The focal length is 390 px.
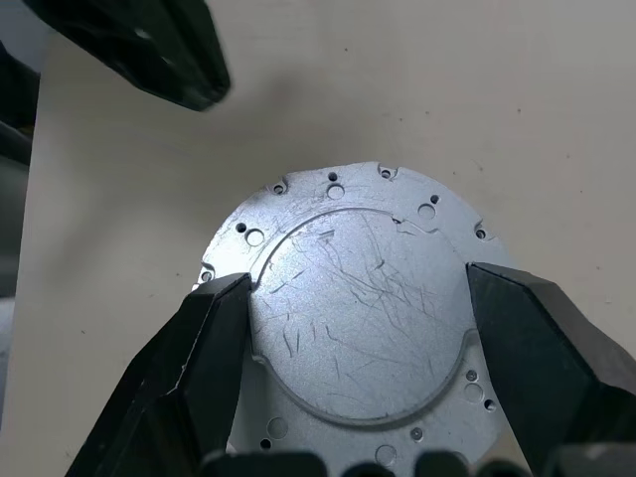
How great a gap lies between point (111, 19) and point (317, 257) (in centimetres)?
6.8

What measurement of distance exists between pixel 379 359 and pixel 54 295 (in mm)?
108

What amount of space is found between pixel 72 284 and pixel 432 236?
11.6 cm

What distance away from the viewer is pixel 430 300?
97 mm

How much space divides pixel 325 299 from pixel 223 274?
0.090 ft

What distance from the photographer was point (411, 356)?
93 millimetres

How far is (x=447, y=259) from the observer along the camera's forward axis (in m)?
0.10

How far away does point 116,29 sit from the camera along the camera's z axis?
3.19 inches

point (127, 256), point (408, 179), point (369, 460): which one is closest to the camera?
point (369, 460)

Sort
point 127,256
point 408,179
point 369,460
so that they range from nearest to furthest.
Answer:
point 369,460 < point 408,179 < point 127,256

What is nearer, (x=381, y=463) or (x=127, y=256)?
(x=381, y=463)

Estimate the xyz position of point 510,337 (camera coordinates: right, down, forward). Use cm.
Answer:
(3.9, 2.0, 7.9)

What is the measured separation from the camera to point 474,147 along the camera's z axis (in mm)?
141

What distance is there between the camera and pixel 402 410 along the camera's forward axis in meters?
0.09

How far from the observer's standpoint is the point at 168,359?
0.211 feet

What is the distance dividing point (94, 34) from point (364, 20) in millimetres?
103

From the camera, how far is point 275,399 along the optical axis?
3.59 inches

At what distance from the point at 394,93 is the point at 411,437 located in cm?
11.4

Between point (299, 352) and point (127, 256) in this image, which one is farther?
point (127, 256)

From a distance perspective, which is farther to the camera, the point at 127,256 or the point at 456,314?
the point at 127,256

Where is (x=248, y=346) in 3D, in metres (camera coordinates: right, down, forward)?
(-0.016, 0.026, 0.095)

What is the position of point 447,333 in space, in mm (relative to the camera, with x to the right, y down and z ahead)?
(32, 22, 94)

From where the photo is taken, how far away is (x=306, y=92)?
14.4cm
